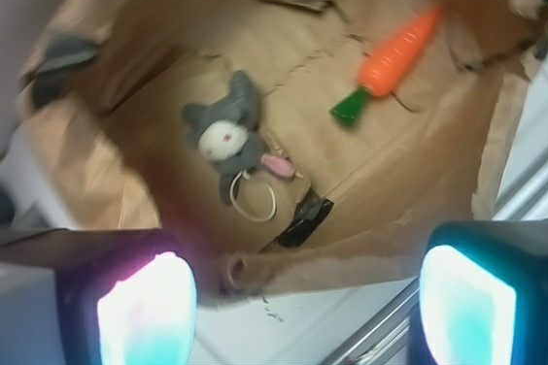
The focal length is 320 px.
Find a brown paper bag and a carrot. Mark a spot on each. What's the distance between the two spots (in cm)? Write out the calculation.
Brown paper bag: pixel (171, 12), depth ~ 22.8 cm
Carrot: pixel (385, 68), depth ~ 23.2 cm
Difference in the image plane ~ 16.0 cm
Depth difference = 23.2 - 22.8 = 0.4 cm
Straight-line distance = sqrt(difference in the image plane**2 + depth difference**2) = sqrt(16.0**2 + 0.4**2) = 16.0 cm
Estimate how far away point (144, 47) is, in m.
0.230
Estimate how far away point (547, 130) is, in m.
0.258
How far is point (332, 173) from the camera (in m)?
0.250
